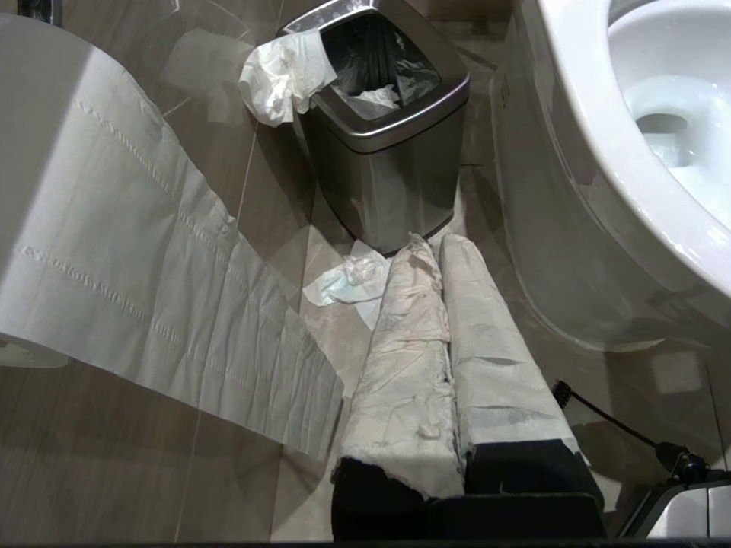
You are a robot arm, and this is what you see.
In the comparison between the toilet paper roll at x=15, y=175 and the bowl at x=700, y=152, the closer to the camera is the toilet paper roll.
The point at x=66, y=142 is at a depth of sixteen centimetres.
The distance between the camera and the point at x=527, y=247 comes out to seventy-four centimetres.
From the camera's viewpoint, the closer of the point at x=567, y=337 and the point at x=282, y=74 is the point at x=282, y=74.
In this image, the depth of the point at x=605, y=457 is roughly sixty-five centimetres.
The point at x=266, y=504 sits sixty-six centimetres from the camera.
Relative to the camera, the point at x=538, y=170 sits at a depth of sixty-six centimetres.
